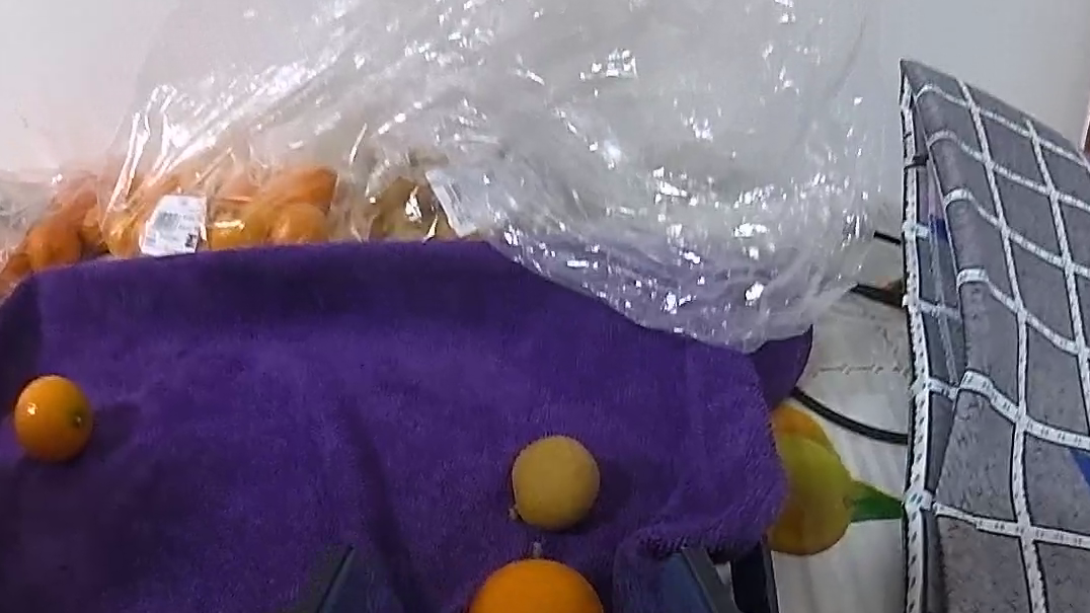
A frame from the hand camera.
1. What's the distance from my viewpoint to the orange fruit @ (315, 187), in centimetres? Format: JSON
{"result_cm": 30.5}
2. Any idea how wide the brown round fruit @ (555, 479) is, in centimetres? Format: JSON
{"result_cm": 2.4}
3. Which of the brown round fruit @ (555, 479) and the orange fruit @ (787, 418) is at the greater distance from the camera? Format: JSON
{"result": "orange fruit"}
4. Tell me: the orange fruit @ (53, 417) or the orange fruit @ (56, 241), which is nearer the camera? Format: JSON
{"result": "orange fruit @ (53, 417)"}
